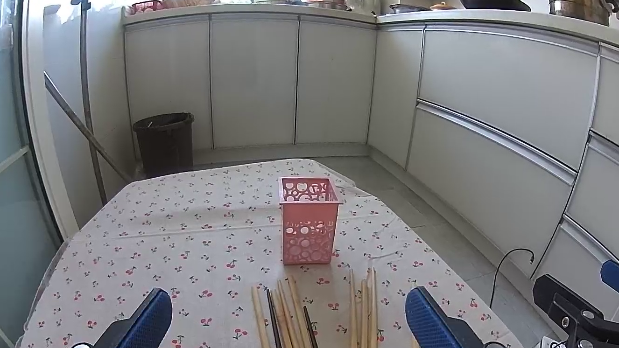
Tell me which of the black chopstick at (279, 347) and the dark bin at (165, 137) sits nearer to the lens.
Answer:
the black chopstick
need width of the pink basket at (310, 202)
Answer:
about 2.6 in
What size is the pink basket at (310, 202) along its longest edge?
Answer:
about 4.7 in
